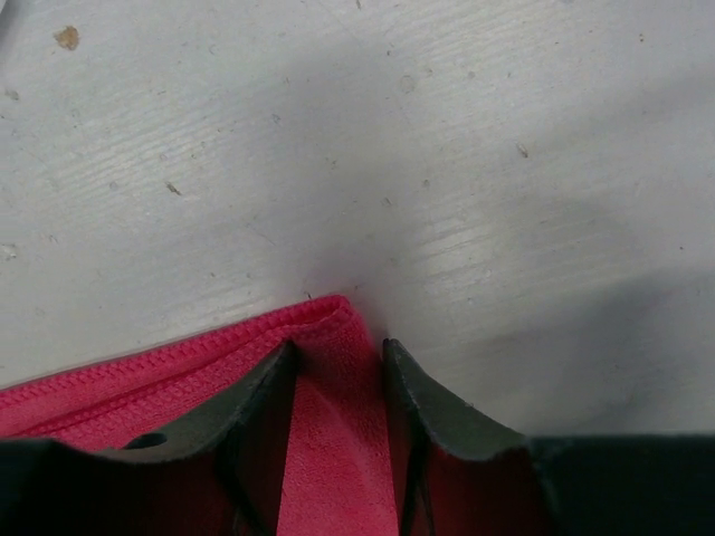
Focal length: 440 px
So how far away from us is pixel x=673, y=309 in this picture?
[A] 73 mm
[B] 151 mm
B
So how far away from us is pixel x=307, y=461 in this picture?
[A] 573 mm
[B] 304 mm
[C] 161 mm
C
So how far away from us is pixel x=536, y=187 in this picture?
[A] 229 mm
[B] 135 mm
B
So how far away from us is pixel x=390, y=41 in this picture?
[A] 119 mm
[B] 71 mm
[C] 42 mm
A
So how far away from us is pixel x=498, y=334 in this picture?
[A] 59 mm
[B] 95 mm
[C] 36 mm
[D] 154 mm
D
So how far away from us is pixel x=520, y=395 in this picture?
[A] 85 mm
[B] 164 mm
B
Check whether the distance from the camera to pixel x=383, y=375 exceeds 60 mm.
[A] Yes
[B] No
A
